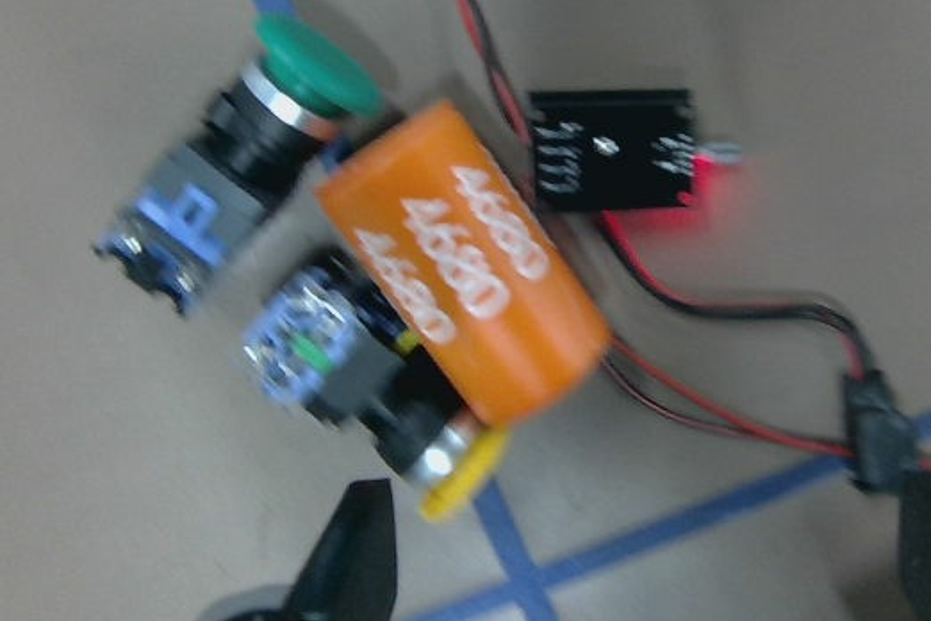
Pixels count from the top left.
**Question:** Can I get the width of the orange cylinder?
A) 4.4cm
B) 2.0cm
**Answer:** A

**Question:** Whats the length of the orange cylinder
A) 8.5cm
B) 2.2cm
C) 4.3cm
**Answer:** A

